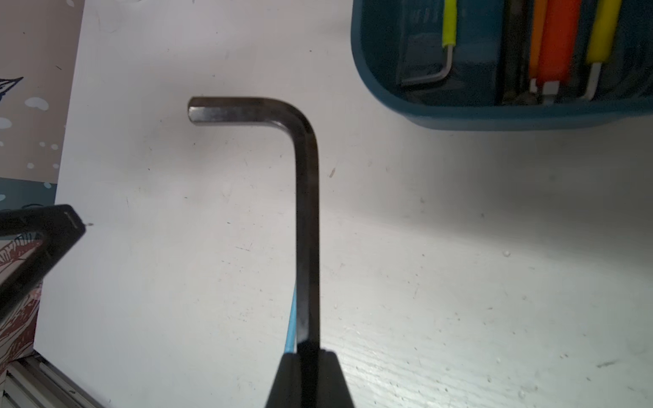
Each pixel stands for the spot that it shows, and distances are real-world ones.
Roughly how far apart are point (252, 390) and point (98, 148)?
335mm

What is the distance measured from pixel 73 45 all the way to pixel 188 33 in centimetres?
29.1

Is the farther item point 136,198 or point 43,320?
point 43,320

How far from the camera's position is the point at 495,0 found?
0.193 m

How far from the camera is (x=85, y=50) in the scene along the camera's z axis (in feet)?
1.223

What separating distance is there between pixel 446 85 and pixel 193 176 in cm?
23.5

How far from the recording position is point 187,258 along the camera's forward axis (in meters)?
0.277

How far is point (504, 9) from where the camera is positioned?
0.186m

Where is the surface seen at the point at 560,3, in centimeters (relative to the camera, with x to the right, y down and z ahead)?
(12.3, -9.9, 16.1)

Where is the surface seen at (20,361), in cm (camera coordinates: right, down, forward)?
(-47.1, 22.6, 40.1)

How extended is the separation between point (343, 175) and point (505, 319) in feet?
0.438

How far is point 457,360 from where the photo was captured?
0.614 ft

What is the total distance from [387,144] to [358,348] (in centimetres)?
13.9

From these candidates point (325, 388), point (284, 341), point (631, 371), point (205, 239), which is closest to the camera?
point (325, 388)

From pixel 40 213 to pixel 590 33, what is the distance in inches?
13.29

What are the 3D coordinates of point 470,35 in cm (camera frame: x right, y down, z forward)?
(9.4, -10.3, 19.6)

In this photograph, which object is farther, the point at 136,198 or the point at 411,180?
the point at 136,198

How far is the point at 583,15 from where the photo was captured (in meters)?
0.176

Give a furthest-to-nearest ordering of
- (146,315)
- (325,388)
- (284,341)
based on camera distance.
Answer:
(146,315) → (284,341) → (325,388)

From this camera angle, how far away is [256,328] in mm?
242

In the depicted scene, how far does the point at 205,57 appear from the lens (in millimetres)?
287

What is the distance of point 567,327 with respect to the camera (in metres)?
0.170
